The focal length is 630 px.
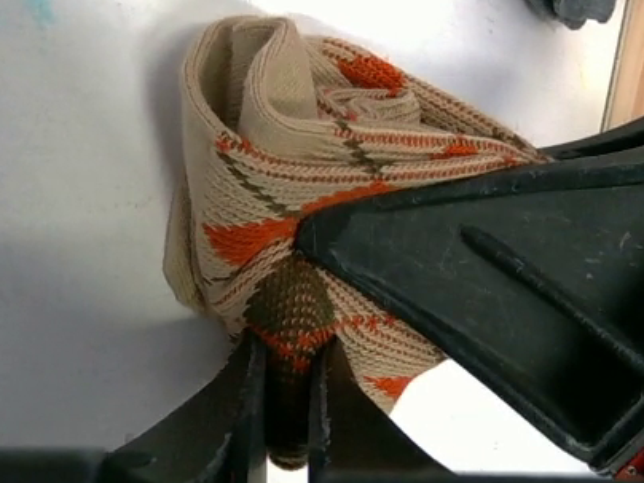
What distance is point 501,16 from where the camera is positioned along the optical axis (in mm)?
233

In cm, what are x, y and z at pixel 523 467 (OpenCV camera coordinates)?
(12.3, 13.8, 37.2)

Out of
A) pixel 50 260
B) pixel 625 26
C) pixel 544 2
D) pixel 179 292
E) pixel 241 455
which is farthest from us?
pixel 625 26

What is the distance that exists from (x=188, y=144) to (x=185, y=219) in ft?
0.067

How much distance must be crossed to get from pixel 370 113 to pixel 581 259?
0.053 m

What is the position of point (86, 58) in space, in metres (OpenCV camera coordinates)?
(-0.043, -0.034, 0.116)

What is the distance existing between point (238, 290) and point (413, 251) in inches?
1.50

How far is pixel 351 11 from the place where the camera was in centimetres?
16.9

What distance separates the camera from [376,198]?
12.8 centimetres

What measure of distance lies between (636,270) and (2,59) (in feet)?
0.411

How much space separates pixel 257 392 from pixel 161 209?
0.169 feet

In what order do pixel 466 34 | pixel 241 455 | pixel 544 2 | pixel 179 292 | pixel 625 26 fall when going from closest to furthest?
pixel 241 455
pixel 179 292
pixel 466 34
pixel 544 2
pixel 625 26

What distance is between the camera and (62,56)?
113 millimetres

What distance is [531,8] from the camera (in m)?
0.249

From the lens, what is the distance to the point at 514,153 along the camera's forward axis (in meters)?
0.133

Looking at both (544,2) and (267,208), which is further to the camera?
(544,2)

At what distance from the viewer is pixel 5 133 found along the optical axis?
10.8 cm

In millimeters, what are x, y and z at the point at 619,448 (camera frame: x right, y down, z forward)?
(62, 43, 127)

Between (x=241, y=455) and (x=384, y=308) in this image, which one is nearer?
(x=241, y=455)

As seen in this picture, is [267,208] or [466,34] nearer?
[267,208]

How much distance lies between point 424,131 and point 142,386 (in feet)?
0.277

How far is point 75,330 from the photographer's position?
0.413ft

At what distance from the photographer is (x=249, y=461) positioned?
3.57 inches
